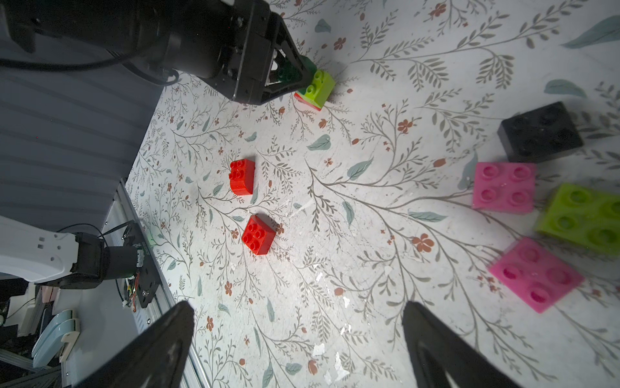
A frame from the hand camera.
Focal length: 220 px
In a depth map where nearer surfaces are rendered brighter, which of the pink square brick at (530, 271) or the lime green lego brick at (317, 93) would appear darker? the lime green lego brick
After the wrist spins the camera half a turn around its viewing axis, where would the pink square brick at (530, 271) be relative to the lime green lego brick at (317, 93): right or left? left
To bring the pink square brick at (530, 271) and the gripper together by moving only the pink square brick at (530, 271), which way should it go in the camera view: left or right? left
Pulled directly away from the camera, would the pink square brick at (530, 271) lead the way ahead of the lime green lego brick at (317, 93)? no
